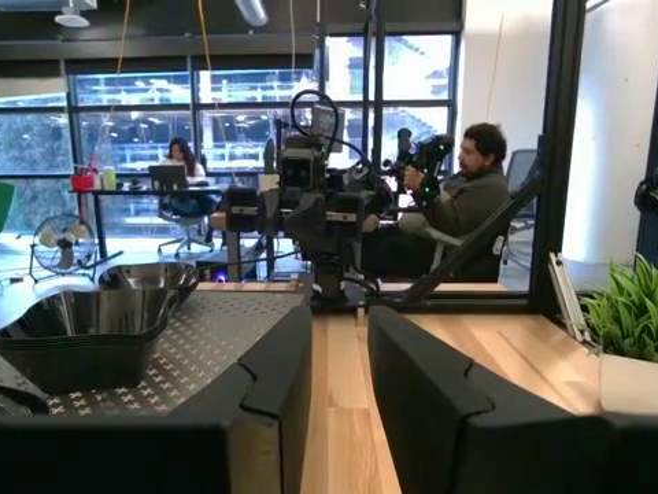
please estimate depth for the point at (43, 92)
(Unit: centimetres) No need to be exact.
~398 centimetres

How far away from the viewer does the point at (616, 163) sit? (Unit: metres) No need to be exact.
~3.64 metres

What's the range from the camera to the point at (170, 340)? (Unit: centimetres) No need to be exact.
~31 centimetres

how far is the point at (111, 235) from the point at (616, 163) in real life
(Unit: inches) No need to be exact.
~185 inches

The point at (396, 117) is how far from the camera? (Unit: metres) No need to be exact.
~4.20 metres

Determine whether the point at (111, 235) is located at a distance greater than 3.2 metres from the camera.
Yep

